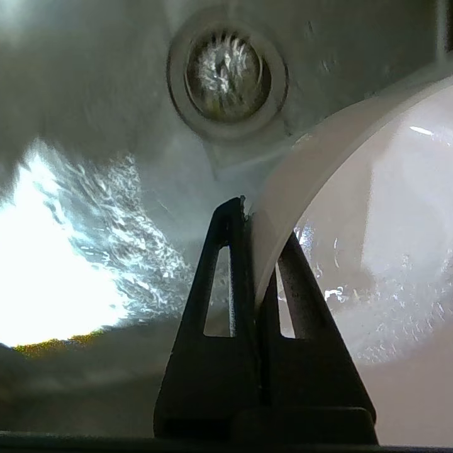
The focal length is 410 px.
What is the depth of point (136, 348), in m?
0.38
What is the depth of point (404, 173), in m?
0.15
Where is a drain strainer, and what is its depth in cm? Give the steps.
Position in the image: (228, 76)
Edge pixels: (179, 32), (268, 122)
Apparent size = √((268 - 179)² + (122 - 32)²) = 127 px
Real size ≈ 11.2 cm
Depth = focal length × real size / apparent size = 410 × 11.2 / 127 = 36.2 cm
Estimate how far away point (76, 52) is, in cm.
33.8
